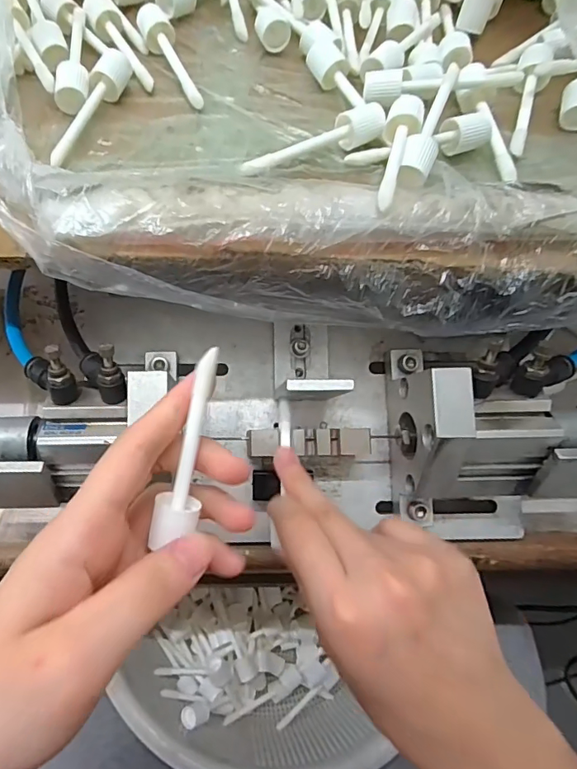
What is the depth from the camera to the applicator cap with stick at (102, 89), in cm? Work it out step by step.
Edges: (123, 54), (53, 166)
Actual size across the line of sight ≈ 7.4 cm
Apparent size = √((123 - 53)² + (166 - 54)²) = 132 px
Focal length ≈ 470 px
Distance = focal length × actual size / apparent size = 470 × 7.4 / 132 = 26.3 cm
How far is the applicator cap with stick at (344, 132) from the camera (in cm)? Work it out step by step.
Edges: (246, 175), (382, 106)
Actual size across the line of sight ≈ 8.0 cm
Apparent size = √((382 - 246)² + (175 - 106)²) = 153 px
Distance = focal length × actual size / apparent size = 470 × 8.0 / 153 = 24.6 cm
